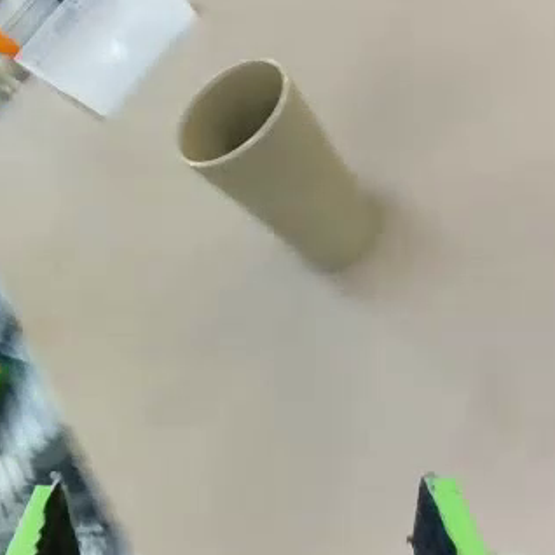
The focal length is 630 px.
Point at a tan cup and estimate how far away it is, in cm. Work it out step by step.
Location: (273, 159)
Edges: (237, 203), (327, 140)
Size in the image = √((327 − 237)² + (203 − 140)²) = 110 px
Actual size ≈ 7.1 cm
Distance = focal length × actual size ÷ size in the image = 630 × 7.1 ÷ 110 = 40.7 cm
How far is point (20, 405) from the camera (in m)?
0.88
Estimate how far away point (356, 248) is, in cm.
46.9
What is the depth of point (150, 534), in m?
0.47
